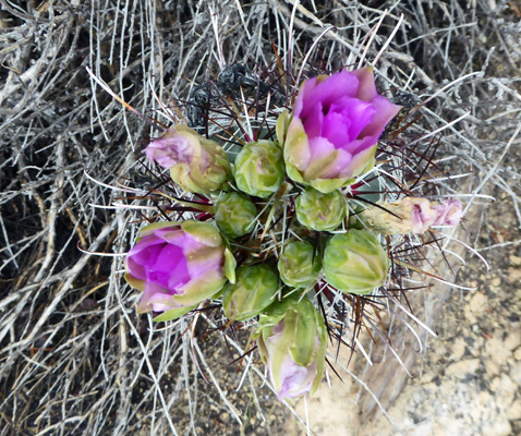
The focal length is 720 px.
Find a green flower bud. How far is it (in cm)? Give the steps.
Pixel: (292, 346)
Edges: (289, 298), (297, 396)
Size in pixels = √((297 - 289)² + (396 - 298)²) = 98 px
Physical size ≈ 2.7 cm
Depth = focal length × physical size / size in pixels = 720 × 2.7 / 98 = 19.8 cm
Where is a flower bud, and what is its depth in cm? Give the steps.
Pixel: (178, 265)
Edges: (128, 281), (227, 249)
Size in pixels = √((227 - 128)² + (281 - 249)²) = 104 px
Physical size ≈ 2.7 cm
Depth = focal length × physical size / size in pixels = 720 × 2.7 / 104 = 18.7 cm
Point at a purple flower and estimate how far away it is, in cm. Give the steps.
Pixel: (334, 129)
Edges: (299, 182), (372, 69)
Size in pixels = √((372 - 299)² + (182 - 69)²) = 135 px
Physical size ≈ 3.3 cm
Depth = focal length × physical size / size in pixels = 720 × 3.3 / 135 = 17.6 cm
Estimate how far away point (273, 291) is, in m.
0.20
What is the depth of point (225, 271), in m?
0.19
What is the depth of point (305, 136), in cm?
17.7
